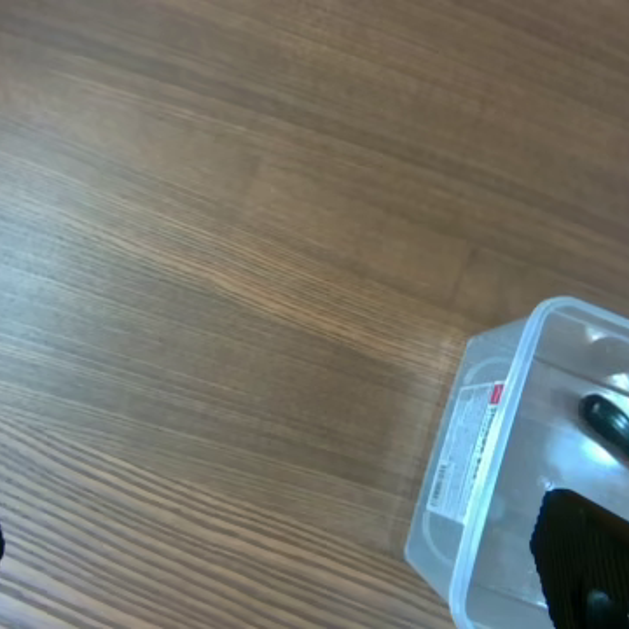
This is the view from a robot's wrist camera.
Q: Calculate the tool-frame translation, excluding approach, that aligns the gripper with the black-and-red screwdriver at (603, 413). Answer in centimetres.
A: right 22.6, down 15.6
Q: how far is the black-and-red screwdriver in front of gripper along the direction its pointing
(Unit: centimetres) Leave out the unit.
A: 24.6
